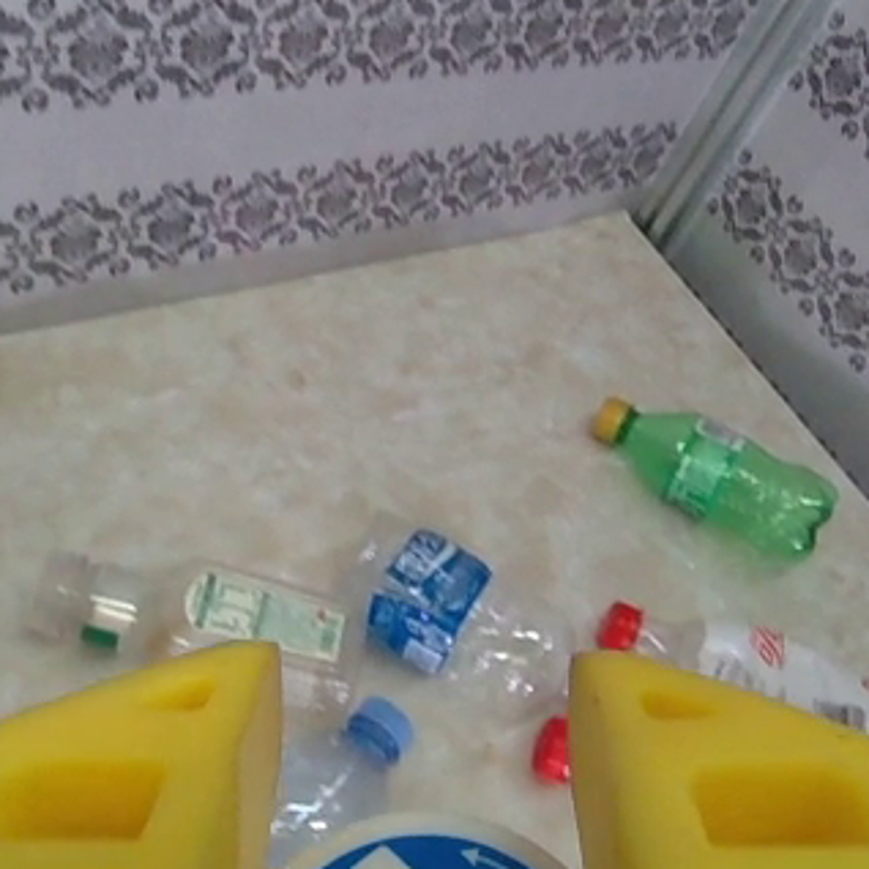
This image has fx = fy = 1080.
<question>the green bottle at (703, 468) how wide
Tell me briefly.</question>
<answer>In reality, the green bottle at (703, 468) is 2.3 in wide.</answer>
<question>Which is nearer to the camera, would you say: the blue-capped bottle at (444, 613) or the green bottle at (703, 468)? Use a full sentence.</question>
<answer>Comparing the blue-capped bottle at (444, 613) and the green bottle at (703, 468), the smaller distance from the camera belongs to the blue-capped bottle.</answer>
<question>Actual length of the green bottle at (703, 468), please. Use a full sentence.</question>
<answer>Based on the photo, the length of the green bottle at (703, 468) is estimated at 6.2 in.</answer>
